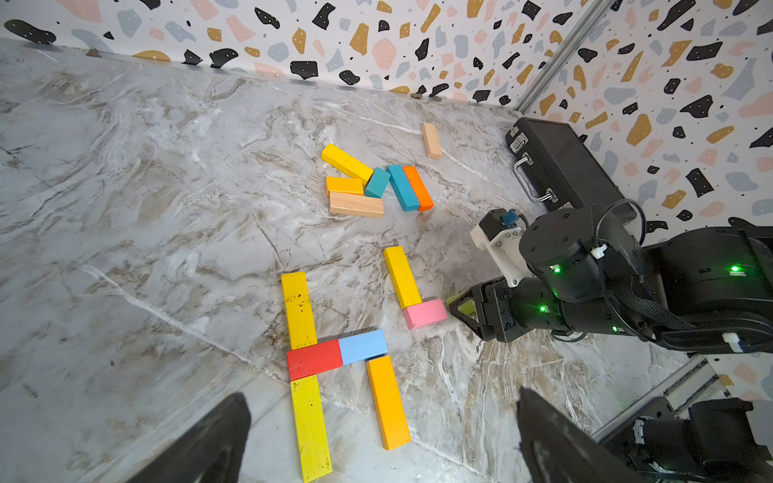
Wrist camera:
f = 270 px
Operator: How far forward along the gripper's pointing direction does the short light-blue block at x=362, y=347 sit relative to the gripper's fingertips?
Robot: About 19 cm.
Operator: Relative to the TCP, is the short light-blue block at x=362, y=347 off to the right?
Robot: No
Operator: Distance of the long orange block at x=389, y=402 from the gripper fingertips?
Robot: Looks like 25 cm.
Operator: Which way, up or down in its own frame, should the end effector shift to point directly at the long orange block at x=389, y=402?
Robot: Go down.
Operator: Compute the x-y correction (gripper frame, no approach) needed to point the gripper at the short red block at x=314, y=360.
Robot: It's 8 cm left and 16 cm down in the gripper's frame.
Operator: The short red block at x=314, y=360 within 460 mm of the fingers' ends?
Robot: Yes
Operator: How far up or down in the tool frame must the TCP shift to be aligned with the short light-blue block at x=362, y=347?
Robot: Shift 16 cm down.
